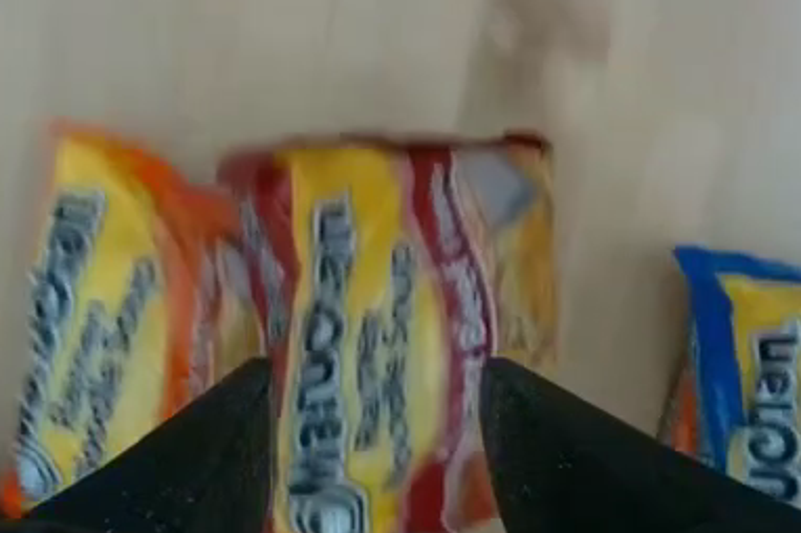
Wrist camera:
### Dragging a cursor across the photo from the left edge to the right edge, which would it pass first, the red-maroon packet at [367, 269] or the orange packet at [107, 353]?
the orange packet

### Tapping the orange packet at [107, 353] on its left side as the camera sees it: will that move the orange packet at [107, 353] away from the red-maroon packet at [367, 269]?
no

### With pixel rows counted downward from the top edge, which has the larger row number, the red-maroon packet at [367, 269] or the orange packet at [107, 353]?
the orange packet

